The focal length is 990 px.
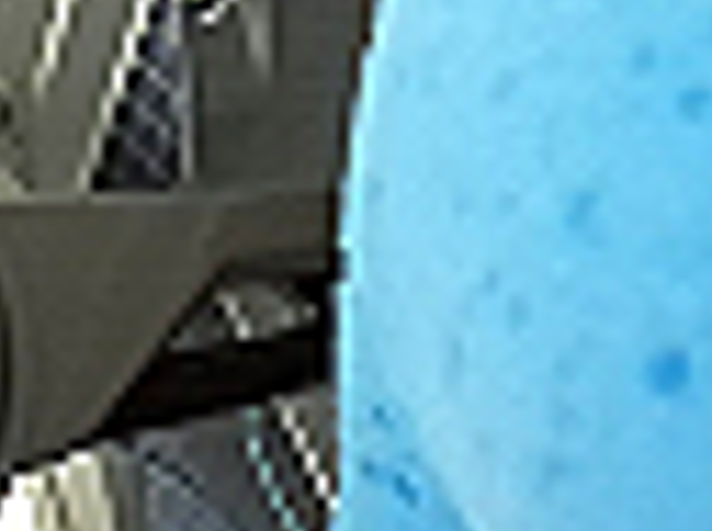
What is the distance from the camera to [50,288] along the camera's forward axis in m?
0.280

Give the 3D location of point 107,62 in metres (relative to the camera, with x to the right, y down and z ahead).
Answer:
(-0.296, -0.246, 1.222)

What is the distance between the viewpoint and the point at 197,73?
0.798 m

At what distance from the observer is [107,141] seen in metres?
1.220

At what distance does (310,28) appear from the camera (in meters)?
0.710

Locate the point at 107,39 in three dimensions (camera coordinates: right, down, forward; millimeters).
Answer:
(-293, -270, 1206)

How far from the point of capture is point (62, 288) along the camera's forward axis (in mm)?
284

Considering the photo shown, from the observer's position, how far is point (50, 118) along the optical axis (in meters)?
1.220

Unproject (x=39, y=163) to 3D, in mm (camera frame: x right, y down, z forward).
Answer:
(-379, -125, 1242)

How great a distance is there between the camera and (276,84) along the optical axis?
735 millimetres

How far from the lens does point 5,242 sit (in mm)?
264

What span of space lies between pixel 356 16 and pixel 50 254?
43.9cm

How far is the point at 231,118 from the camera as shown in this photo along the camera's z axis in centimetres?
77.2
